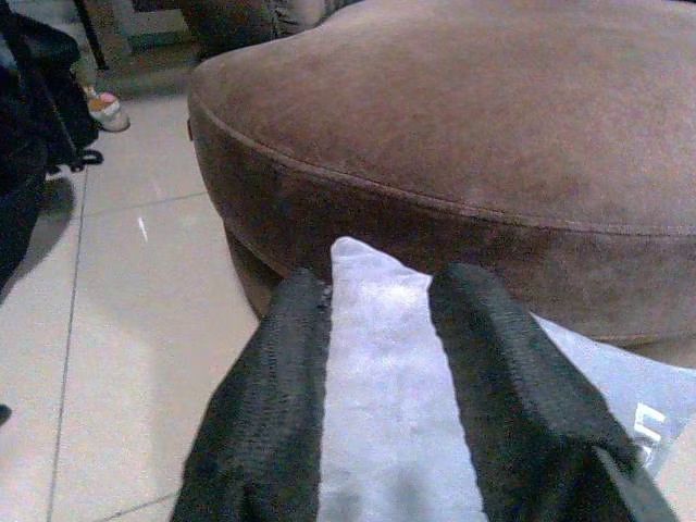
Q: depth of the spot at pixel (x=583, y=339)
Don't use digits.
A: twenty-eight centimetres
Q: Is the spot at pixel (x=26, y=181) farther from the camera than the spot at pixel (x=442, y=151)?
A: yes
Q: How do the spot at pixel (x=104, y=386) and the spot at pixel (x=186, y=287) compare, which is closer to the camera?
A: the spot at pixel (x=104, y=386)
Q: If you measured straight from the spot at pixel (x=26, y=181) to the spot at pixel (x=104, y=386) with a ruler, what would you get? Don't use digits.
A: forty-one centimetres
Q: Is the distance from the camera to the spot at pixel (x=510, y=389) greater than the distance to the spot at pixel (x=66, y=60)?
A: no
